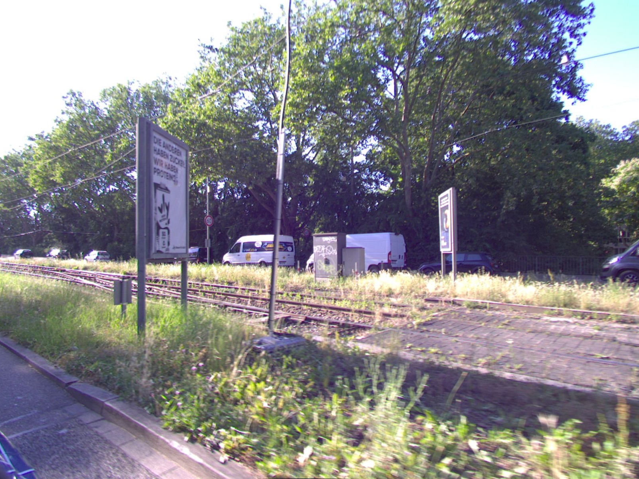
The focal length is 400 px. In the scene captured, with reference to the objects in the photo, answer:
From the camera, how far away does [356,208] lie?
29.3m

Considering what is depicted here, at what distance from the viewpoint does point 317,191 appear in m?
30.8

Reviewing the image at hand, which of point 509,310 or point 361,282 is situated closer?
point 509,310

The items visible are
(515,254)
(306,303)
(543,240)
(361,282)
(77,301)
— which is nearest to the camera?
(77,301)

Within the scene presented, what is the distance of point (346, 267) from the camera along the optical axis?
15466 millimetres

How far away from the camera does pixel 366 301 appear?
40.0 ft

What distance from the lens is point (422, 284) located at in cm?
1273

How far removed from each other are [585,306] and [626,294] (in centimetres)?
84

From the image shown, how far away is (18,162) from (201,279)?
6406 cm

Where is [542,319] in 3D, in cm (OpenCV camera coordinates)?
(510, 178, 924)

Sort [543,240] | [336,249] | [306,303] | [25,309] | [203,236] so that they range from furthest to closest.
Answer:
1. [203,236]
2. [543,240]
3. [336,249]
4. [306,303]
5. [25,309]

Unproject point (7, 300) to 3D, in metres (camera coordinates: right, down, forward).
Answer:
(-7.28, 1.39, 9.14)

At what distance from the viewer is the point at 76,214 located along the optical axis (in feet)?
205

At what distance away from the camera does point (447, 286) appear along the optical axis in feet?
38.2

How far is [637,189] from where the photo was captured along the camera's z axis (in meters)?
41.7

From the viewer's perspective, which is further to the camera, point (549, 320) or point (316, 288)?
point (316, 288)

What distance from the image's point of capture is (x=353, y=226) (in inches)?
1212

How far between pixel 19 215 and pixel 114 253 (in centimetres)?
3746

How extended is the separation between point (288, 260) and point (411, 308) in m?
16.6

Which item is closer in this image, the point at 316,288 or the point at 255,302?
the point at 255,302

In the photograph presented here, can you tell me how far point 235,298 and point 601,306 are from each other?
9.96 metres

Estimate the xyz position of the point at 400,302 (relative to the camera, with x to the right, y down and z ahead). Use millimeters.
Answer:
(2330, 1758, 11528)

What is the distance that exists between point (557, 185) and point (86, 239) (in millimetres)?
61416
